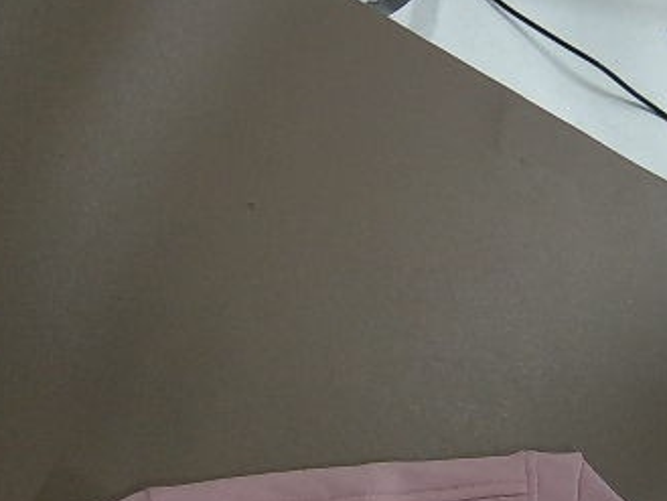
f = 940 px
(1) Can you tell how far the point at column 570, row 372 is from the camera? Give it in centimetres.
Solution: 35.5 centimetres.
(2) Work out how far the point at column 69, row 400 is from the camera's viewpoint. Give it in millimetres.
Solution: 286 millimetres.
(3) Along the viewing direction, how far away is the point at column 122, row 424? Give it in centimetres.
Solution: 28.8 centimetres.
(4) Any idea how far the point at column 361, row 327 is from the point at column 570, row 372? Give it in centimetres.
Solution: 8.7 centimetres.
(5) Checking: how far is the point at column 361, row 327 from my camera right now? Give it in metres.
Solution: 0.332 metres.
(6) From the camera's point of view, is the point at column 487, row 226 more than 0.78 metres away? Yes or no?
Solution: No.
